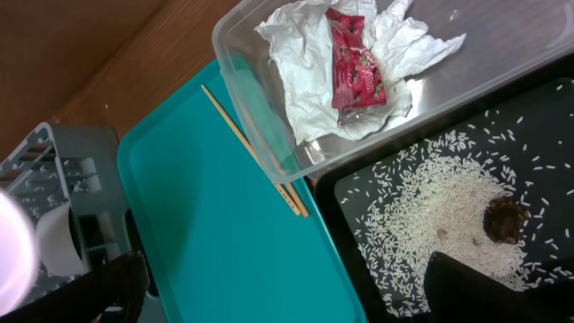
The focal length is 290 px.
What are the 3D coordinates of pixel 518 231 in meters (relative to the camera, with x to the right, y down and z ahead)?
(0.216, 0.066, 0.266)

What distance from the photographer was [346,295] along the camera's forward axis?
33.7cm

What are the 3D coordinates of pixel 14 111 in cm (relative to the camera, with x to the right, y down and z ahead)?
(-53.5, -9.6, 57.2)

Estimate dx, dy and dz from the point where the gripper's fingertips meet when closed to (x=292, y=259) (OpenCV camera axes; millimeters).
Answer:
(11, 91, 274)

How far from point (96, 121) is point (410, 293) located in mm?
596

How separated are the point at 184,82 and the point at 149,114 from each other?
7.7 centimetres

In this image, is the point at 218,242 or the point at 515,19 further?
the point at 218,242

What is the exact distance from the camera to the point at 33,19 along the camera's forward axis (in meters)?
0.41

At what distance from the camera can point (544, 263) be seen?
0.855 ft

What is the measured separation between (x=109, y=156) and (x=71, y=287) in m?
0.50

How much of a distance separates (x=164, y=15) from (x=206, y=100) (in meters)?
0.18

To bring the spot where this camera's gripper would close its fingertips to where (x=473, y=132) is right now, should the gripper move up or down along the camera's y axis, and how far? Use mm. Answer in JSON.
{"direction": "up", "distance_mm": 63}

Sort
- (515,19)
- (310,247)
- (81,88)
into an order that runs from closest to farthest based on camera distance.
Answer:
1. (515,19)
2. (310,247)
3. (81,88)

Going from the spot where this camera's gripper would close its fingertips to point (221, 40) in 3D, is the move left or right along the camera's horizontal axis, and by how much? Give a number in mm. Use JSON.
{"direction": "left", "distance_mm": 66}

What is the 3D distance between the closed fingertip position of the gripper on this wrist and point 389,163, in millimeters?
257

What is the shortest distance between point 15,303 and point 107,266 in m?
0.29

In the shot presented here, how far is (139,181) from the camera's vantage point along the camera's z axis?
0.50 metres

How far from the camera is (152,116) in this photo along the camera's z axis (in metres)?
0.47

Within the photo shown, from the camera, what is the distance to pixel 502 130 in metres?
0.28

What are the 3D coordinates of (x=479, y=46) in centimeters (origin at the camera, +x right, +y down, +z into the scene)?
(19.1, -11.2, 28.3)

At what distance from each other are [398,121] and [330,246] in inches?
6.41

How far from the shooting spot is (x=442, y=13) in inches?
11.68

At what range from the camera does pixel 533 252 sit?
264 mm

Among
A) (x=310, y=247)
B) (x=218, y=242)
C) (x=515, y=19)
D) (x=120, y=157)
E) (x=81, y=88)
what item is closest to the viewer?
(x=515, y=19)

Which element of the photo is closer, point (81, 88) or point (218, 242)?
point (218, 242)

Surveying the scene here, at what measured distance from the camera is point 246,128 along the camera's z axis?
0.936 feet
